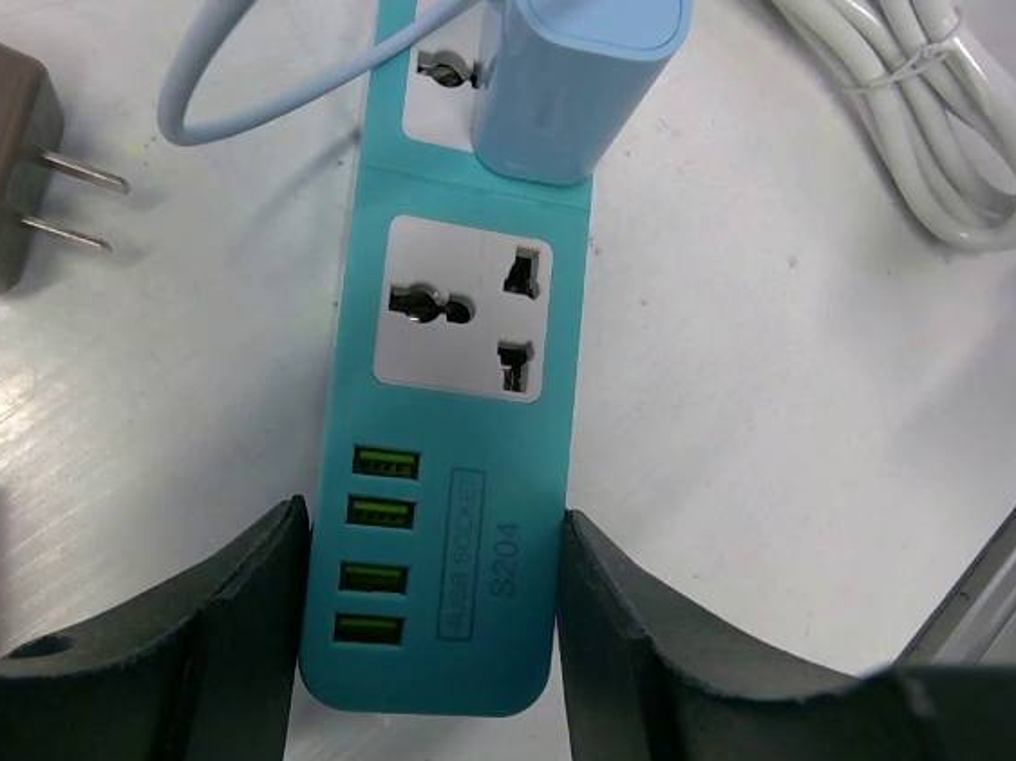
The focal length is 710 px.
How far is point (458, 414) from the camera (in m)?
0.14
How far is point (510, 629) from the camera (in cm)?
13.7
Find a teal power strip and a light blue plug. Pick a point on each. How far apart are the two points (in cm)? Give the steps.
Teal power strip: pixel (442, 483), depth ≈ 13.5 cm
Light blue plug: pixel (570, 67), depth ≈ 10.8 cm
Offset in the image plane ≈ 6.9 cm
Depth offset = 13.5 - 10.8 = 2.7 cm
Straight-line distance = √(offset in the image plane² + depth offset²) = √(6.9² + 2.7²) = 7.4 cm
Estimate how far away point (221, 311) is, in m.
0.16
